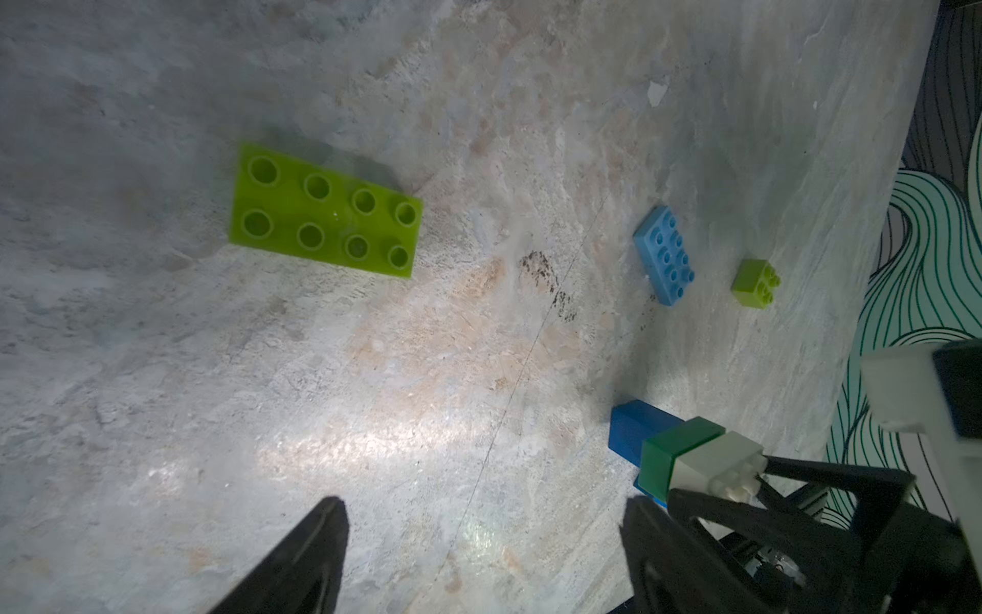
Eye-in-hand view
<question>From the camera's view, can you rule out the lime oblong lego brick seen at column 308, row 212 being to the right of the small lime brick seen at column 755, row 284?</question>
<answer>yes</answer>
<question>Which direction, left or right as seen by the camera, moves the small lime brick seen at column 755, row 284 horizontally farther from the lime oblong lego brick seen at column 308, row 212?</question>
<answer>right</answer>
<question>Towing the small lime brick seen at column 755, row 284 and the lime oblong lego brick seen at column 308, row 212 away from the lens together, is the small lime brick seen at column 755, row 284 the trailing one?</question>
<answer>no</answer>
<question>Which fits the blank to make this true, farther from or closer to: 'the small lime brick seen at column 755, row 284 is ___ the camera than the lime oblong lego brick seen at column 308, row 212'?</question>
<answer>farther from</answer>
